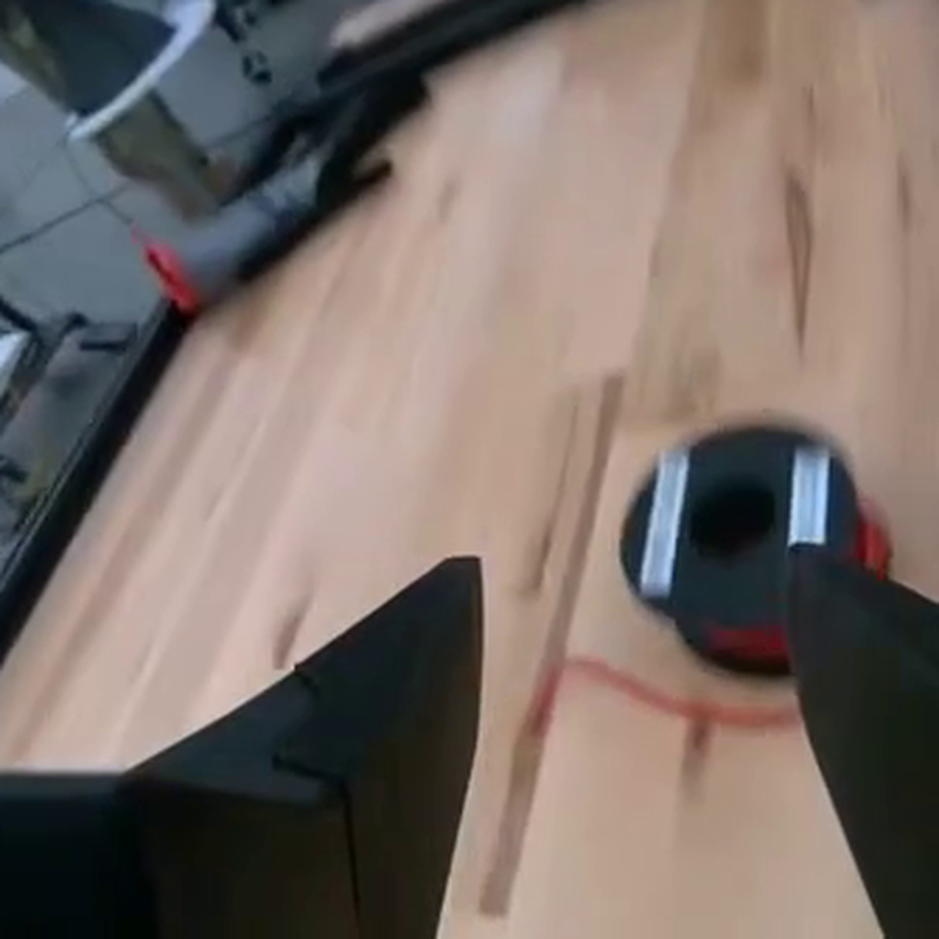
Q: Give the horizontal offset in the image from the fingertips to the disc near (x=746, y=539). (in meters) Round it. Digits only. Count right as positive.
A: 0.04
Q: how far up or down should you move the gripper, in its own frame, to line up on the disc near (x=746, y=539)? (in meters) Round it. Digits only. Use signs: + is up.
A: -0.05
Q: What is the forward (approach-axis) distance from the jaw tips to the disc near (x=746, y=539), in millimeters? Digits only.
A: 125
